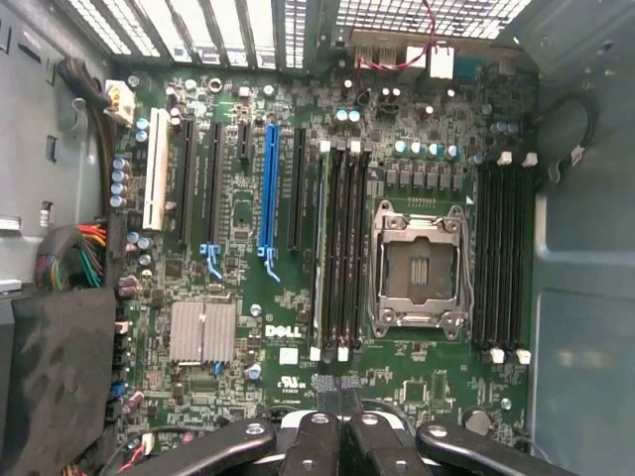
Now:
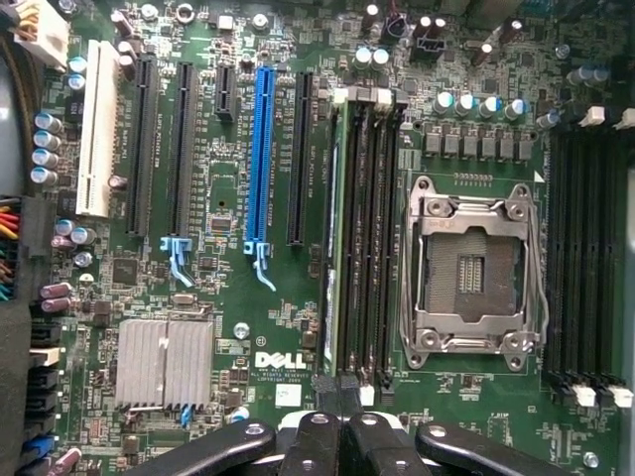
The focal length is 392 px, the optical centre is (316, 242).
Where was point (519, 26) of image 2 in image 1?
[453, 94]
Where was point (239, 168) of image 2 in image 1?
[254, 195]
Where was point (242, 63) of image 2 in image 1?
[256, 121]
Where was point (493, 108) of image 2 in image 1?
[435, 152]
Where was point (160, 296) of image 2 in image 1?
[198, 285]
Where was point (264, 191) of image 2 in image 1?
[271, 212]
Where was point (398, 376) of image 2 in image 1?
[367, 343]
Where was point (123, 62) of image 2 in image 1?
[173, 122]
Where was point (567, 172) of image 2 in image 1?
[489, 196]
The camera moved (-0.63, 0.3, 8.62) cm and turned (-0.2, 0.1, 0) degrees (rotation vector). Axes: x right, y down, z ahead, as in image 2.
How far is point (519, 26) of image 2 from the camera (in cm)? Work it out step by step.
Match in image 1: (453, 94)
Lens distortion: small
Without the rotation = (453, 94) rotated by (0.2, -0.1, 0) degrees = (452, 93)
Shift in x = 452 - 519 = -67 px
Pixels from centre = 452 - 316 = 136 px
Depth = (focal length * move right - pixels from centre * move ahead) / shift = (392 * (-0.63) - 136 * 8.62) / (-67) = (-246.96 - 1172.32) / (-67) = -1419.28 / (-67) = 21.2 cm
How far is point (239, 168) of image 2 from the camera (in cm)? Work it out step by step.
Match in image 1: (254, 195)
Lens distortion: small
Without the rotation = (254, 195) rotated by (0.2, -0.1, 0) degrees = (253, 194)
Shift in y = 194 - 168 = 26 px
Pixels from centre = 194 - 242 = -48 px
Depth = (focal length * move down - pixels from centre * move ahead) / shift = (392 * 0.3 - (-48) * 8.62) / 26 = (117.6 - (-413.76)) / 26 = 531.36 / 26 = 20.4 cm
